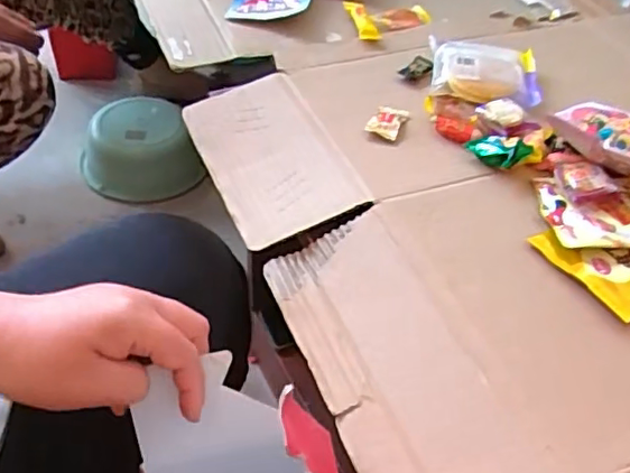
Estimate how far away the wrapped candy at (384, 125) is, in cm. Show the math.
Endpoints: (393, 108), (378, 139)
Actual size ≈ 3.5 cm
Size in pixels = √((393 - 378)² + (139 - 108)²) = 34 px
Focal length ≈ 630 px
Distance from the camera = focal length · actual size / size in pixels = 630 · 3.5 / 34 = 64.9 cm
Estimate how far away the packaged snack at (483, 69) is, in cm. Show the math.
Endpoints: (432, 66), (524, 82)
Actual size ≈ 10.1 cm
Size in pixels = √((524 - 432)² + (82 - 66)²) = 93 px
Distance from the camera = focal length · actual size / size in pixels = 630 · 10.1 / 93 = 68.4 cm
